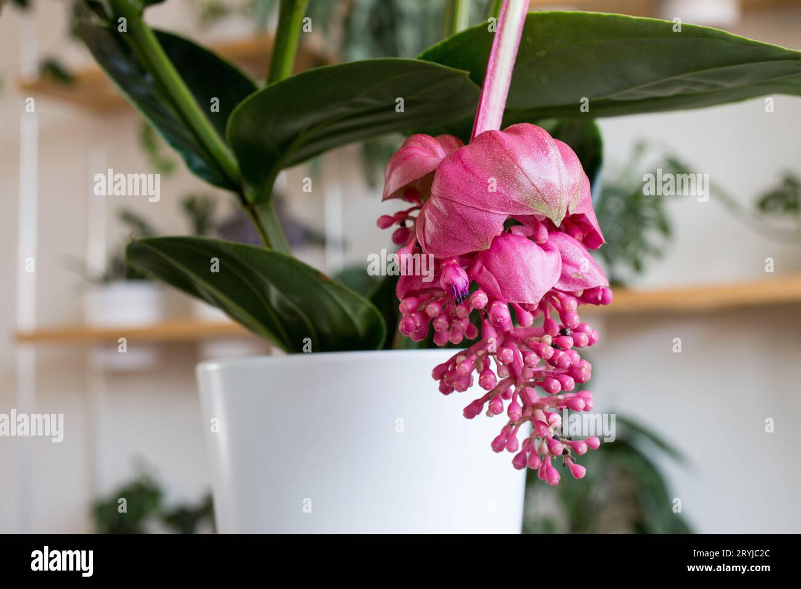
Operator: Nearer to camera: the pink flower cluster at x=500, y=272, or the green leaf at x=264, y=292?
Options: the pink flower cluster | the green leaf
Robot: the pink flower cluster
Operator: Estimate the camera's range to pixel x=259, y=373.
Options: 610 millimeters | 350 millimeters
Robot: 610 millimeters
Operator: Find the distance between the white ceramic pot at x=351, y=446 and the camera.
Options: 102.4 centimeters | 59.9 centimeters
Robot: 59.9 centimeters
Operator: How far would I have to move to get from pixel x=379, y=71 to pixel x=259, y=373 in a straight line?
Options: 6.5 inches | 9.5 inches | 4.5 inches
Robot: 6.5 inches
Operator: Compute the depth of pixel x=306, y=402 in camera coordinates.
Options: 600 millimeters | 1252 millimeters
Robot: 600 millimeters
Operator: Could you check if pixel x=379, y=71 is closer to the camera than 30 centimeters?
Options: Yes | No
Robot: No
